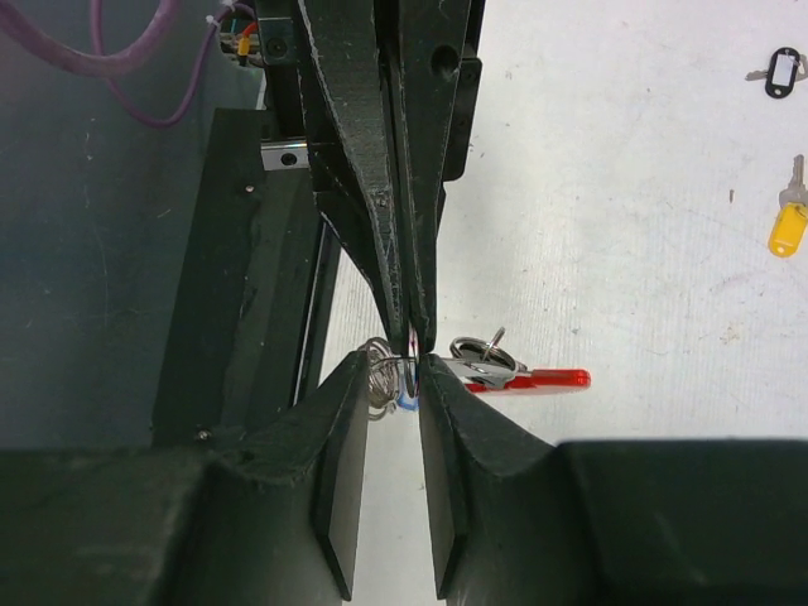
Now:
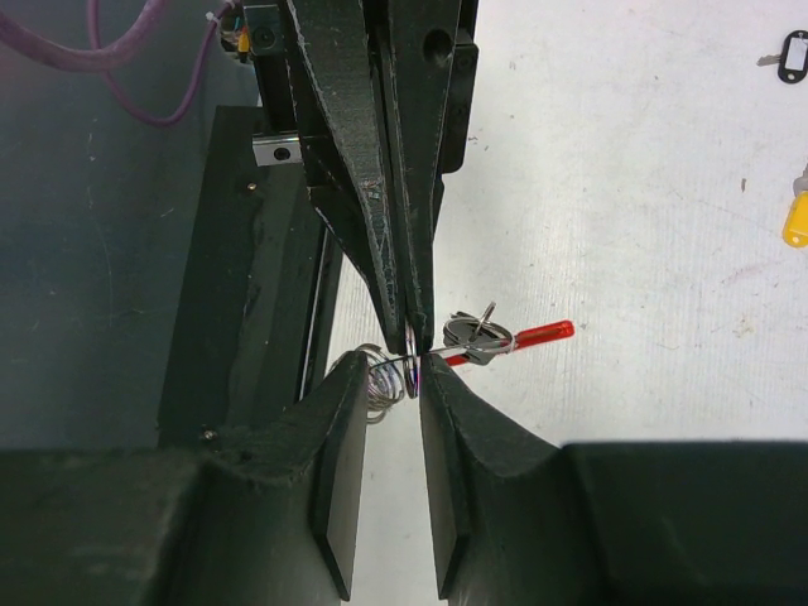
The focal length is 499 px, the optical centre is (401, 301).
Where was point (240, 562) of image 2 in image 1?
on the gripper
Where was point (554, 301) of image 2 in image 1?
[547, 306]
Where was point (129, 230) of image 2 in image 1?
[126, 230]
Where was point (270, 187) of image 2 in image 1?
[268, 190]
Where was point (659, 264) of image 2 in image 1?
[649, 271]
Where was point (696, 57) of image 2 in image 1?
[686, 71]
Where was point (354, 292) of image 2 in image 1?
[350, 294]
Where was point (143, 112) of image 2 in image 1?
[141, 113]
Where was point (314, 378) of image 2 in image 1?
[309, 379]
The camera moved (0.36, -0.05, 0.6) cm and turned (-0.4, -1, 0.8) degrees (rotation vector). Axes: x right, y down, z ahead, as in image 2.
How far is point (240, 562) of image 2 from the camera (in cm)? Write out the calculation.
Same point in image 1: it moves with the camera, so can't triangulate
Depth by eye ≈ 4.2 cm
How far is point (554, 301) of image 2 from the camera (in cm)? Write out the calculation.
Same point in image 1: (547, 306)
Lens distortion: small
Without the rotation = (547, 306) rotated by (0.4, 1, -0.8) degrees = (557, 300)
Parallax in x = 557 - 554 = 3 px, too small to triangulate
Depth by eye ≈ 43.5 cm
